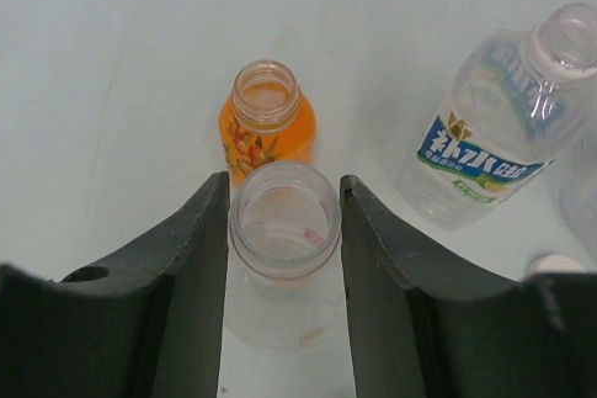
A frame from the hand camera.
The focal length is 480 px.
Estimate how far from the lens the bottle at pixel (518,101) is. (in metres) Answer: 0.222 meters
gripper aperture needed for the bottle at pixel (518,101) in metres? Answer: 0.062 meters
